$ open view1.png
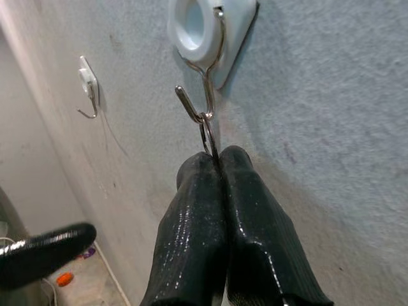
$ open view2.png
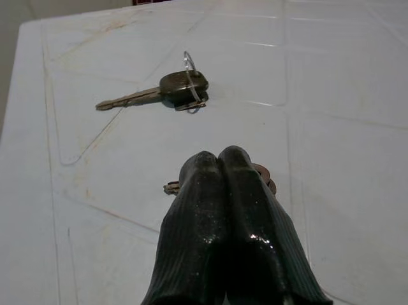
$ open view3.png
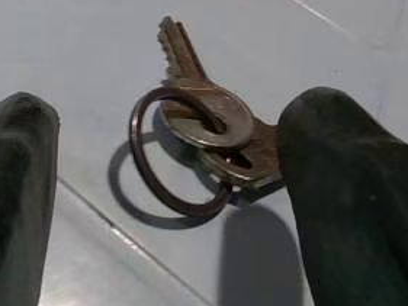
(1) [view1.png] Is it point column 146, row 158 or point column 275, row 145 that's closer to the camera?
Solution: point column 275, row 145
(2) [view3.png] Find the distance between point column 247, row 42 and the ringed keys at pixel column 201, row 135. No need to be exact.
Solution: 0.05 m
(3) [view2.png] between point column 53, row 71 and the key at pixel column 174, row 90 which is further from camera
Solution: point column 53, row 71
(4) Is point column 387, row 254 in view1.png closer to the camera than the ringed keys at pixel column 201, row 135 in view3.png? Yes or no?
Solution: yes
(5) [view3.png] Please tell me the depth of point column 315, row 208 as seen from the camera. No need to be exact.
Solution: 0.09 m
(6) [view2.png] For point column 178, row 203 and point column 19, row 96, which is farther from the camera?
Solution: point column 19, row 96
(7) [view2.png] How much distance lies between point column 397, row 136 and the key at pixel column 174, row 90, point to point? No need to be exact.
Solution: 0.13 m
